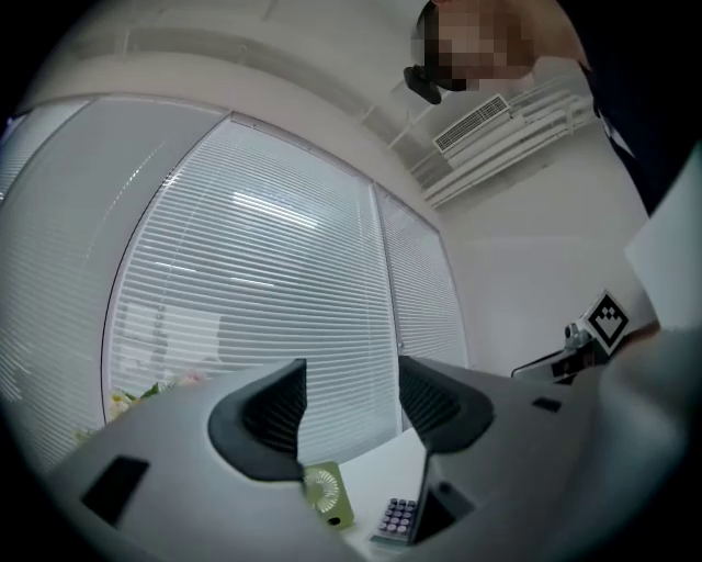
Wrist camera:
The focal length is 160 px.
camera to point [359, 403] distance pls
56 cm.

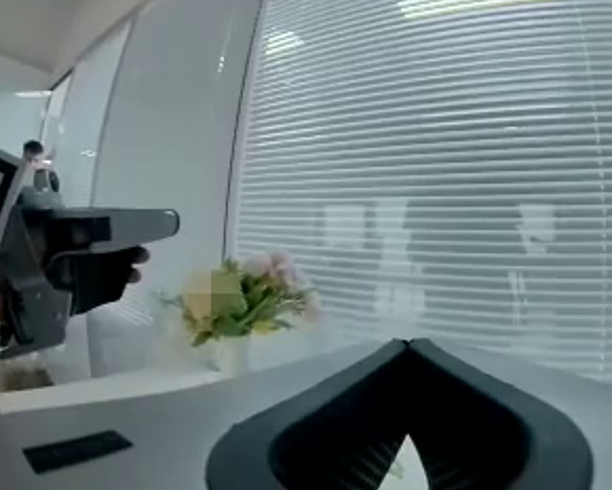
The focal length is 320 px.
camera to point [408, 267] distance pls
62 cm.

